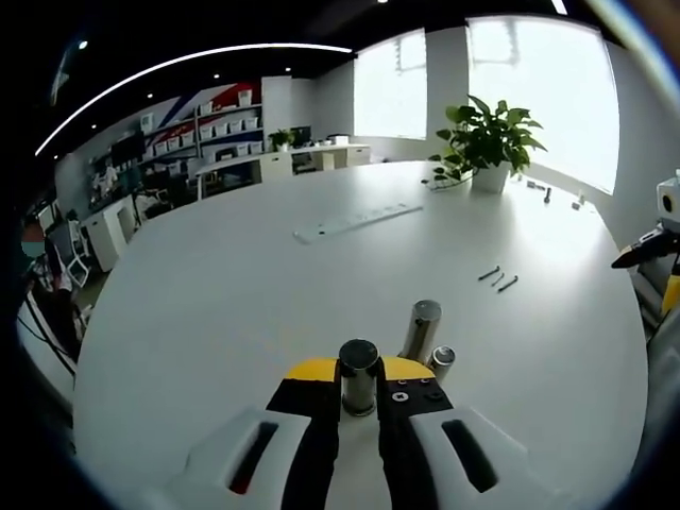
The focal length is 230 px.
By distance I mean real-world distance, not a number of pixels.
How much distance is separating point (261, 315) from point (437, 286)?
0.204 meters

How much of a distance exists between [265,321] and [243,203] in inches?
19.32

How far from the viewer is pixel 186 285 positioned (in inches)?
10.20

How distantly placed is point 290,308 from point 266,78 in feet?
18.970

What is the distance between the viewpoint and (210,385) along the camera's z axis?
14.2 centimetres

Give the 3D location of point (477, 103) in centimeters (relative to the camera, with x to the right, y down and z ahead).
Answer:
(43.2, -54.7, 56.1)

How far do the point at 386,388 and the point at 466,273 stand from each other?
0.243m

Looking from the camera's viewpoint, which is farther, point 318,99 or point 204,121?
point 318,99

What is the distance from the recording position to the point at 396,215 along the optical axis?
46.0 cm

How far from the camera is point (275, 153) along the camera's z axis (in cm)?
243.0

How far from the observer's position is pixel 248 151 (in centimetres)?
416.2

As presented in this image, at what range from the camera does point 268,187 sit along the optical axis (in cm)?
73.7

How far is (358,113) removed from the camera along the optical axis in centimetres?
357.7

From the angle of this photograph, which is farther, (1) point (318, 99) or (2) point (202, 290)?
(1) point (318, 99)

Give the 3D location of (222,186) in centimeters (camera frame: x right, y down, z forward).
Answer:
(-267.1, -146.5, 379.5)

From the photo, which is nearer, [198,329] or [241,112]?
[198,329]

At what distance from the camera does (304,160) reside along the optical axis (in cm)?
405.5
